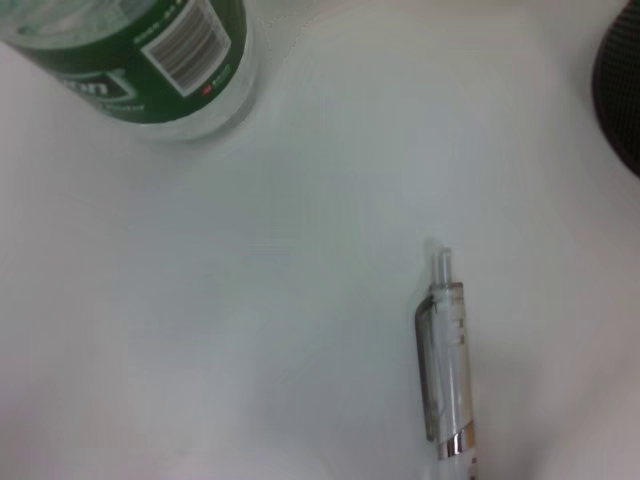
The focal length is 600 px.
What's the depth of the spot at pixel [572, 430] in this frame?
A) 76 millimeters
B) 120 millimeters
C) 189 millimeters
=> C) 189 millimeters
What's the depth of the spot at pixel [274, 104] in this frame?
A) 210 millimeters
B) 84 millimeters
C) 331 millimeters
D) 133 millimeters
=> A) 210 millimeters
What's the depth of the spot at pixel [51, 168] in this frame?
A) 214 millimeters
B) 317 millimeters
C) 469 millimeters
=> A) 214 millimeters
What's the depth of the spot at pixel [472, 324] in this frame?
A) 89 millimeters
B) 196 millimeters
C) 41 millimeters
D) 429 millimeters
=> B) 196 millimeters
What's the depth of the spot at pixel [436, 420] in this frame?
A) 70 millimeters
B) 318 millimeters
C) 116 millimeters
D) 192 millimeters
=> D) 192 millimeters
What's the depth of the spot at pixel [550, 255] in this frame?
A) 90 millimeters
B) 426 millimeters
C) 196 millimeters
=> C) 196 millimeters
